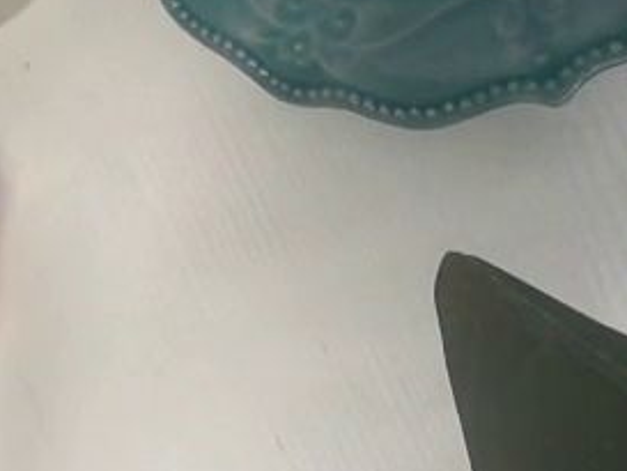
Work out how far point (x=120, y=396) is from the camera's viewpoint. [centimetres] Format: JSON
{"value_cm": 37.1}
Which has more distance from the camera: point (x=113, y=276) or point (x=501, y=10)? Format: JSON
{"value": "point (x=113, y=276)"}
If I'm looking through this camera, how far away is point (x=228, y=132)? [centimetres] Format: JSON
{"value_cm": 30.5}
Distance of point (x=249, y=60) from the lens? [centimetres] Format: JSON
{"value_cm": 26.6}
